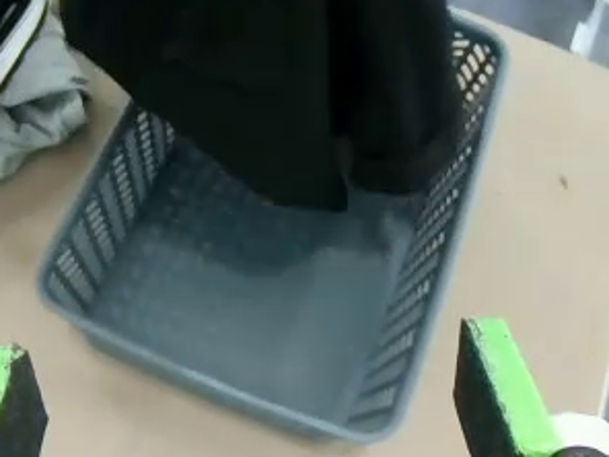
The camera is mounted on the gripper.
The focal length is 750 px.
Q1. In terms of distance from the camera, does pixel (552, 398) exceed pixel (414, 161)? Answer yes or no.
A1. Yes

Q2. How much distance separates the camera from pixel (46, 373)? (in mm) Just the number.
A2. 505

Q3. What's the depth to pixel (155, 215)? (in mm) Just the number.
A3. 557

